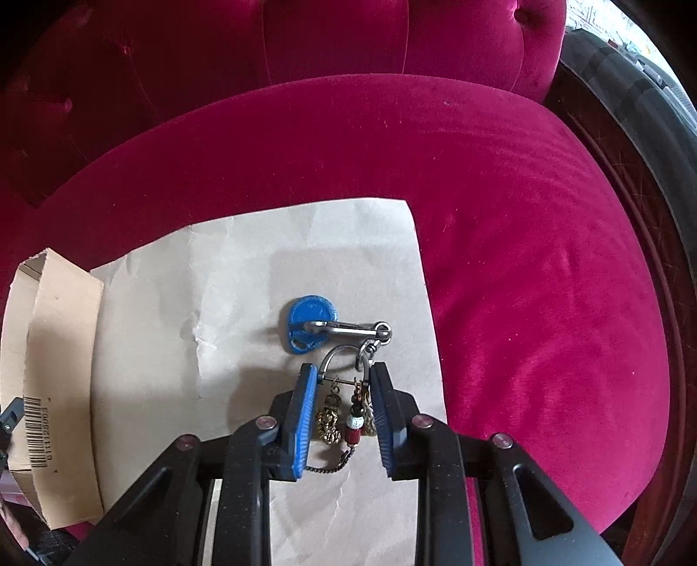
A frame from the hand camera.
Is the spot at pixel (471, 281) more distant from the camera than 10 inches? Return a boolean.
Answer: false
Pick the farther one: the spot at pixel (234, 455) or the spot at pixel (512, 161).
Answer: Depth comparison of the spot at pixel (234, 455) and the spot at pixel (512, 161): the farther is the spot at pixel (512, 161).
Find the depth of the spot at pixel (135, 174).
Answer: Measured from the camera, the spot at pixel (135, 174) is 8.2 inches away.
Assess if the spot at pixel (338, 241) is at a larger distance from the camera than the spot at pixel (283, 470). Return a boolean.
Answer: true
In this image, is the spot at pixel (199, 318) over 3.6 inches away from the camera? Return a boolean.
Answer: true
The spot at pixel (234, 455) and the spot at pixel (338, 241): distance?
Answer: Measured point to point, the spot at pixel (234, 455) and the spot at pixel (338, 241) are 5.0 inches apart.
